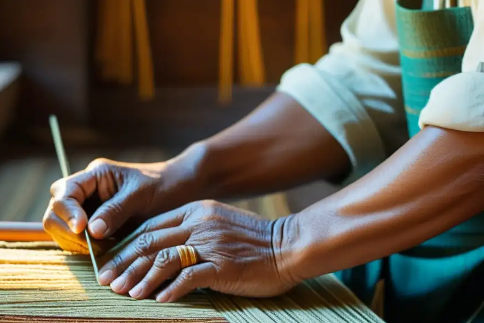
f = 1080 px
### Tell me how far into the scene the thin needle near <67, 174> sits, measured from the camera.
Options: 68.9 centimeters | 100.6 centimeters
100.6 centimeters

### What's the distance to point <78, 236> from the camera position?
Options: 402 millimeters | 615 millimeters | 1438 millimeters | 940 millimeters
940 millimeters

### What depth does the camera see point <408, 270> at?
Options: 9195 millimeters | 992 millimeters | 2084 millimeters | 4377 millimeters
992 millimeters

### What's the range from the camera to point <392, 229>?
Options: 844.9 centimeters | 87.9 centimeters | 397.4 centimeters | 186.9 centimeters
87.9 centimeters

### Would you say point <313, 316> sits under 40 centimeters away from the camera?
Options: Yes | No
No

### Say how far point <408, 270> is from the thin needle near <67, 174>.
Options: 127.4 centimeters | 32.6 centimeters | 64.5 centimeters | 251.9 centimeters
32.6 centimeters

